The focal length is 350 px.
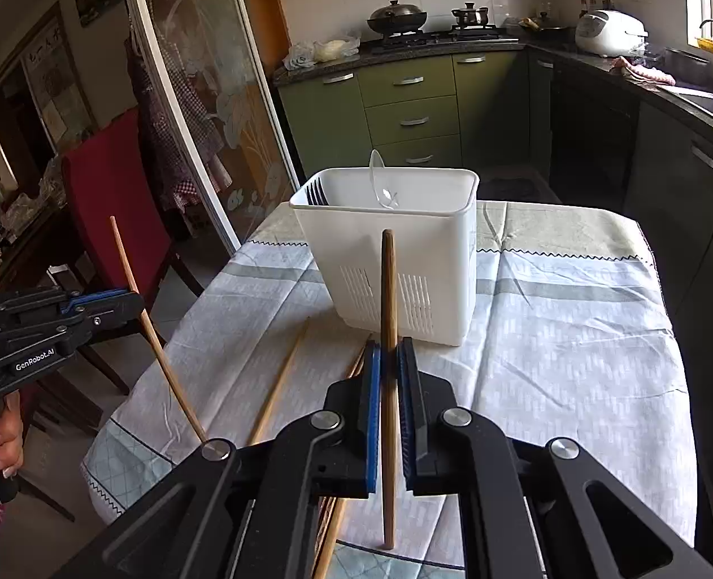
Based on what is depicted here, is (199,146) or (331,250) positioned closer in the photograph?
(331,250)

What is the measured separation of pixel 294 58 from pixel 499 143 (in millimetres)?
1224

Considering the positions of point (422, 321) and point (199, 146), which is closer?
point (422, 321)

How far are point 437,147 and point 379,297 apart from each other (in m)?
1.640

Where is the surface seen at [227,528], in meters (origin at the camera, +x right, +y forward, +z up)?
(-0.027, 0.056, -0.050)

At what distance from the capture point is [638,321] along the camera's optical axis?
0.275m

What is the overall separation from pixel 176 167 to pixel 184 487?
1.304 metres

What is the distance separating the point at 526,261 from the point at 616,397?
0.196 metres

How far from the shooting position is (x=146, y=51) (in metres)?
0.614

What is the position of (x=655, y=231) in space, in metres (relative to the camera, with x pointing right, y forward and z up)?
(0.881, 0.738, 0.157)

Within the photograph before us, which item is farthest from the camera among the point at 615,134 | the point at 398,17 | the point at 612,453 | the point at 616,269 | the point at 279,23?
the point at 279,23

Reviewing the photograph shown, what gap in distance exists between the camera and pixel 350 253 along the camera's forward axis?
28.3cm

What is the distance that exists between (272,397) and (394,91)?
1.608m

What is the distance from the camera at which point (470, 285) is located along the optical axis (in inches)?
11.06

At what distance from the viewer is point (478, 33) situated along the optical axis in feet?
4.588

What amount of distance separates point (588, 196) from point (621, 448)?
4.203 ft

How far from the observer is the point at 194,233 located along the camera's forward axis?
2140 mm

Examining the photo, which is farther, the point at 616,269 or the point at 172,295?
the point at 172,295

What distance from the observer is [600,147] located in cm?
94.1

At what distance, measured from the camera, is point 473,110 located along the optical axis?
153.7 cm

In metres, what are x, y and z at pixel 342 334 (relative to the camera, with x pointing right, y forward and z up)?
(-0.016, 0.374, -0.048)

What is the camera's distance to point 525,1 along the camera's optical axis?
141.5cm

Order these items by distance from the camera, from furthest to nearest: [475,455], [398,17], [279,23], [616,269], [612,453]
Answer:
[279,23] > [398,17] > [616,269] > [612,453] > [475,455]
